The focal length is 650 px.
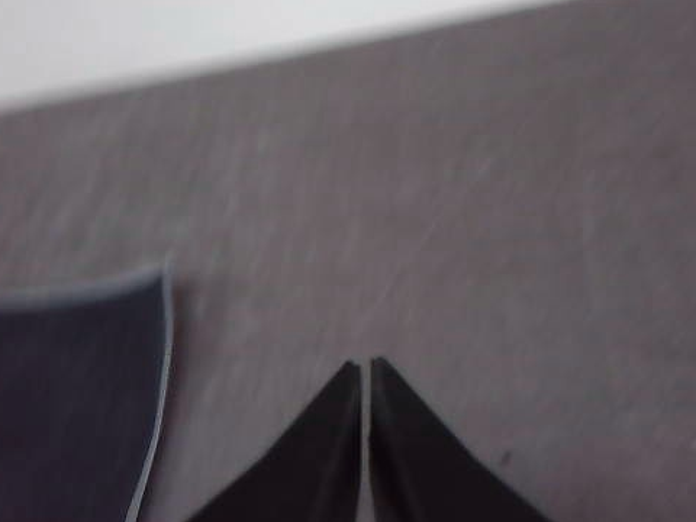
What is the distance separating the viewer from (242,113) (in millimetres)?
671

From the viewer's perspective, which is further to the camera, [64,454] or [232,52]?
[232,52]

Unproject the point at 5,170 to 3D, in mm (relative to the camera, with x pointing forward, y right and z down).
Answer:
(690, -356, -95)

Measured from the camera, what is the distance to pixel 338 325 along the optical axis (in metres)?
0.43

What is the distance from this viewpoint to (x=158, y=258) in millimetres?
524

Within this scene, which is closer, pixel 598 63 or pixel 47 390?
pixel 47 390

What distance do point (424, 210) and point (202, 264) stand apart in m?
0.17

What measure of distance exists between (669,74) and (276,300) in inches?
15.24

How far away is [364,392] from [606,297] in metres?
0.20

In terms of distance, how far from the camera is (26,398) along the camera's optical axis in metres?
0.44

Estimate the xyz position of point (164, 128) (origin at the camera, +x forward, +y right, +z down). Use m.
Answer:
(0.684, -0.191, -0.139)

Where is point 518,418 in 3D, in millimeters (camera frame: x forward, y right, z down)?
(353, 91, 84)

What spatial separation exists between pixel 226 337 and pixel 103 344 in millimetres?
91

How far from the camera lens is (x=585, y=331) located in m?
0.38

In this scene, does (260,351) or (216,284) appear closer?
(260,351)

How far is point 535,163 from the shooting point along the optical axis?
19.90 inches

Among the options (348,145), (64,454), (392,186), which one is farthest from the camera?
(348,145)

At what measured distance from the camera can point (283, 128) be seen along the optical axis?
24.79 inches

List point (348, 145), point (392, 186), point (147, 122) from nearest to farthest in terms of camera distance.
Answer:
point (392, 186), point (348, 145), point (147, 122)

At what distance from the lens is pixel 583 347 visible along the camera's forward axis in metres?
0.38

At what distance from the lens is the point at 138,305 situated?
48.6cm

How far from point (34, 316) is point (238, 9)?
40.9 centimetres

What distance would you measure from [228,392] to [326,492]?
0.34m
